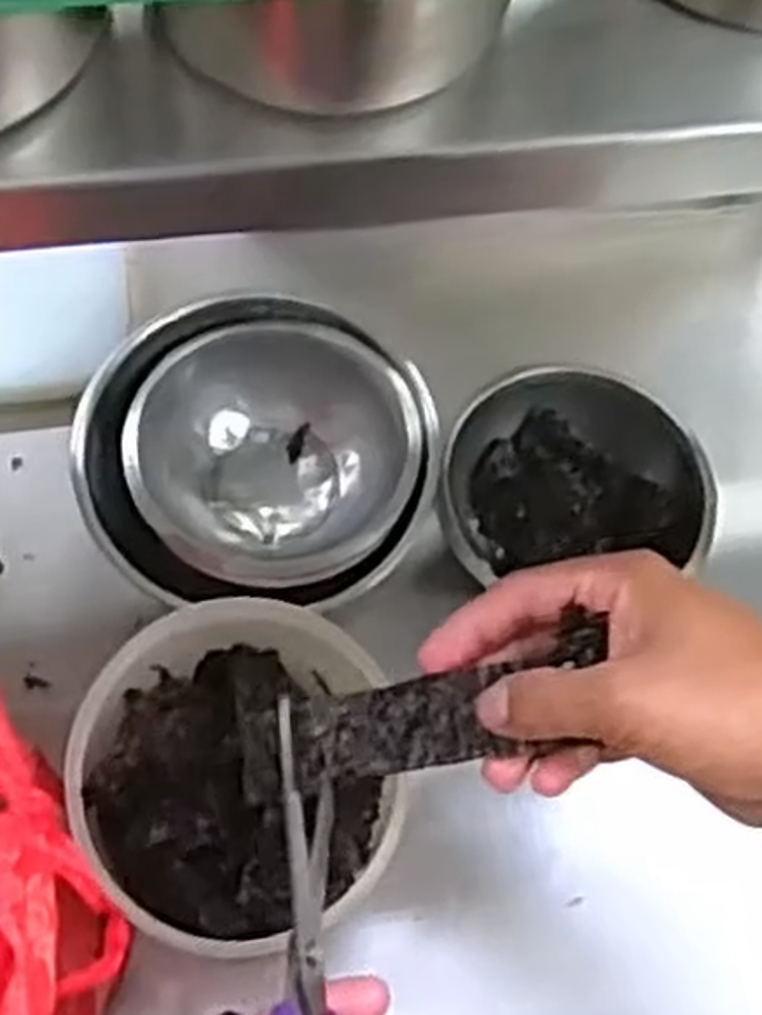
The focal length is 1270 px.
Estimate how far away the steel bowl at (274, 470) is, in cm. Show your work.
Opposite edges: (120, 453), (427, 453)
Physical size ≈ 17.2 cm
Apparent size = 427 − 120 = 307 px
Depth = focal length × physical size / apparent size = 1270 × 17.2 / 307 = 71.2 cm
